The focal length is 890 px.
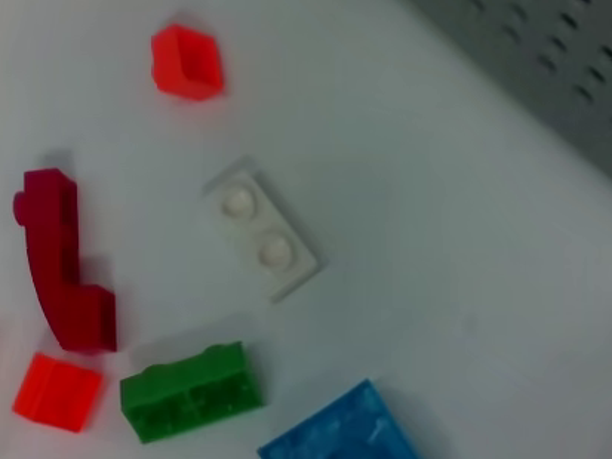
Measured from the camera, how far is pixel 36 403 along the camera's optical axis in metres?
0.215

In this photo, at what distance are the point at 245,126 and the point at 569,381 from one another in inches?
4.12

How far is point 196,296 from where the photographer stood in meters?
0.231

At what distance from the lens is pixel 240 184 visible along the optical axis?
233 millimetres

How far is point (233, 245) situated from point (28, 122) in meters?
0.068

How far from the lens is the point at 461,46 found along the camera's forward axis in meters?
0.228

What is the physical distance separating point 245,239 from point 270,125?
3.3cm

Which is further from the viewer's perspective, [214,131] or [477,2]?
[214,131]

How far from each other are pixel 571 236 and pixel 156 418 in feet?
0.368

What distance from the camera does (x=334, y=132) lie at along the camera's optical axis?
23.9cm

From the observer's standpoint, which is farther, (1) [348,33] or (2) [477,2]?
(1) [348,33]

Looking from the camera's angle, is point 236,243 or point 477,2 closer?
point 477,2

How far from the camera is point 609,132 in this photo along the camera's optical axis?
0.202m

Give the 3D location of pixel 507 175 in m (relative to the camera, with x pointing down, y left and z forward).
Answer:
(-0.014, -0.052, 0.233)

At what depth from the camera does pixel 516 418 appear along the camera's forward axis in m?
0.219

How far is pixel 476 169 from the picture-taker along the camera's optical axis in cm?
23.4

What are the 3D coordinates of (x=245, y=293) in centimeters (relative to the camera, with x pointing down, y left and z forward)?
(1.7, 1.6, 23.1)

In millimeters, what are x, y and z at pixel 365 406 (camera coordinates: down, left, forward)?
(42, -14, 214)

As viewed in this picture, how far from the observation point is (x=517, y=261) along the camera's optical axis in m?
0.228

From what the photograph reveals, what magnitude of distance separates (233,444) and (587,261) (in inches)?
3.89

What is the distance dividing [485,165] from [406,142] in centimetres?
2.1
